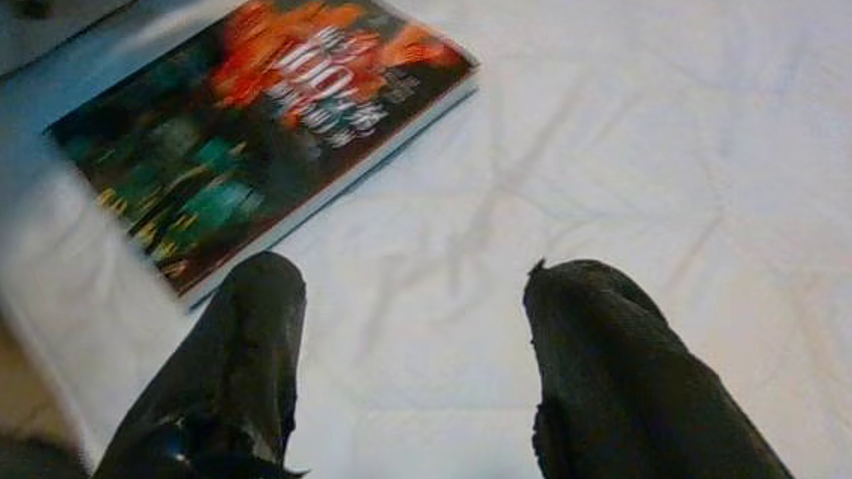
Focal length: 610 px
Determine the physical width of the book near [236, 133]. Report lengths in centimeters. Leave out the unit.
19.0

Could you tell me how far apart the book near [236, 133] and the mattress near [656, 126] really are? Report lengths in centimeters. Leave out the unit.
22.2

